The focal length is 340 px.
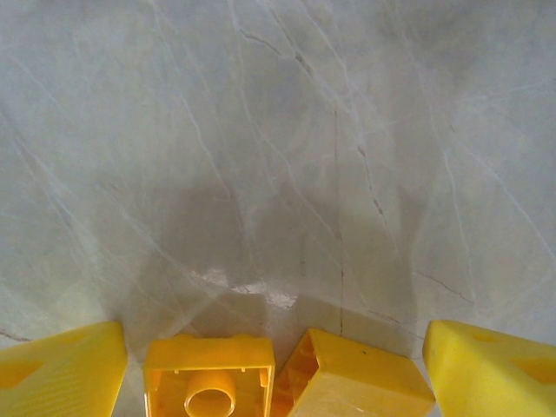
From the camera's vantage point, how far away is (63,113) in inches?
2.78

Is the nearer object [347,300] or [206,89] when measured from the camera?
[206,89]

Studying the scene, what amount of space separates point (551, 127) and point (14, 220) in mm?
131

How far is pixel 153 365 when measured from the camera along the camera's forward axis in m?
0.081

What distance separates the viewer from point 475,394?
0.233ft

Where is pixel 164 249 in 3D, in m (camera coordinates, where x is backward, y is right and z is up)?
(-0.084, -0.027, -0.010)

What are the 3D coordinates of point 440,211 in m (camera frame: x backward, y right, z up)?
(-0.089, 0.044, 0.000)

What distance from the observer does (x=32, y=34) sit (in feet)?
0.213

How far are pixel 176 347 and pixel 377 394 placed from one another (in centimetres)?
5.5

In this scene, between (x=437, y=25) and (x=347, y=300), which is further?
(x=347, y=300)

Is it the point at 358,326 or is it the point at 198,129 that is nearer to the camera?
the point at 198,129

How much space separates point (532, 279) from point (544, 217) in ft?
0.067

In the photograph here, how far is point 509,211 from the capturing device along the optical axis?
92 millimetres

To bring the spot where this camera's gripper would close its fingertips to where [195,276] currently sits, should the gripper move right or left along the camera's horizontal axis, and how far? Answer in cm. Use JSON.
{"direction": "left", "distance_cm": 2.1}

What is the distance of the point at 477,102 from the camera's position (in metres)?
0.079

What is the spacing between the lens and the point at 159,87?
7.1cm

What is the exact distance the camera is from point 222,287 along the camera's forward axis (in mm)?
90

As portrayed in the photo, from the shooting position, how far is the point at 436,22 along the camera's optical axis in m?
0.072

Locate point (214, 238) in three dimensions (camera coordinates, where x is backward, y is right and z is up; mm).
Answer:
(-85, -15, -7)

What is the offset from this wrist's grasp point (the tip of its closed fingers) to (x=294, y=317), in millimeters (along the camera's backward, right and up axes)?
(-4, 5, 5)

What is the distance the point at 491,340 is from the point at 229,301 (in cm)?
6.3

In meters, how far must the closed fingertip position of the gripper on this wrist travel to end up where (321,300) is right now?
0.016

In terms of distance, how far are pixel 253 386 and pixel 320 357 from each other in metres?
0.019

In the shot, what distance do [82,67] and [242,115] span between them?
33 millimetres
